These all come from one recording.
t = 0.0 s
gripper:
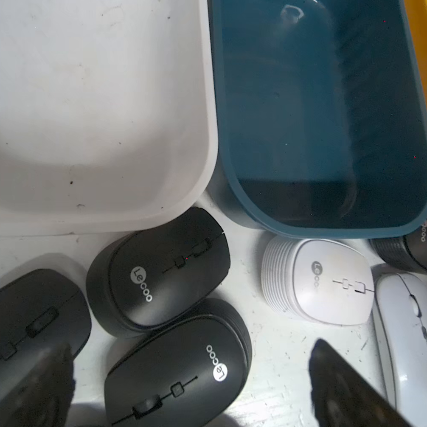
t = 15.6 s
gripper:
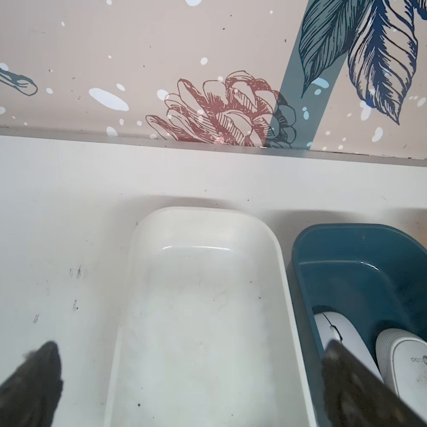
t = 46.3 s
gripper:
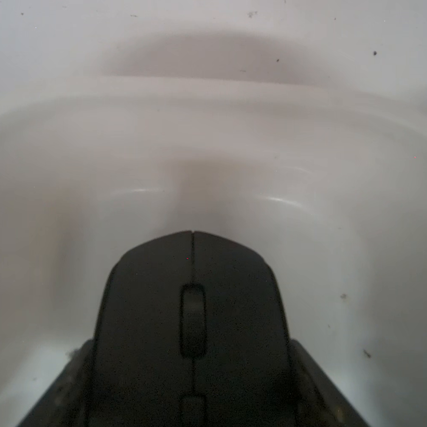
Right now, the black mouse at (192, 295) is 1 inch from the gripper tips.
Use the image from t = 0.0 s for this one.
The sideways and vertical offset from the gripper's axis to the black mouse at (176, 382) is 0 inches to the left and 3 inches down.
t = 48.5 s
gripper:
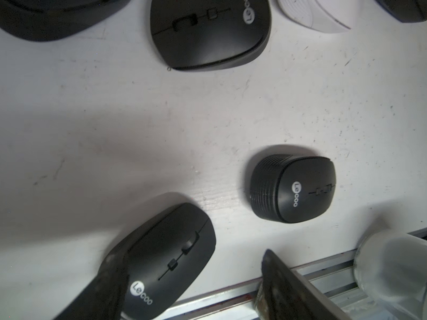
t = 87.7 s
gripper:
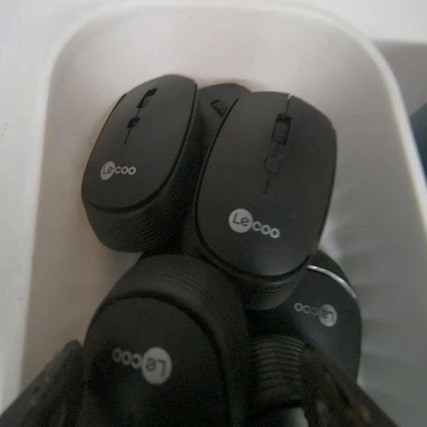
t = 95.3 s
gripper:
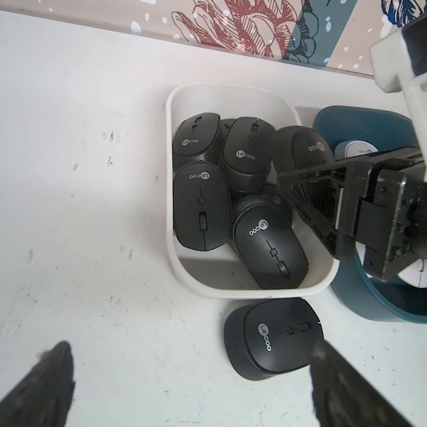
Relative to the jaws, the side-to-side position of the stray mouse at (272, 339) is 3 inches to the right.
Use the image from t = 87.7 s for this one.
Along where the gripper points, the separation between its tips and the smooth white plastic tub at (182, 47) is 4 inches.
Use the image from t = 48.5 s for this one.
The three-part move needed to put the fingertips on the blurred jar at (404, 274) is 9 inches to the right, 4 inches down and 2 inches forward.
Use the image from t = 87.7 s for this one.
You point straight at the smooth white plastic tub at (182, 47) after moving 0 inches to the left and 3 inches up.
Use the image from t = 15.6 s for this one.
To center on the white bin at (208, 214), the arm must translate right.
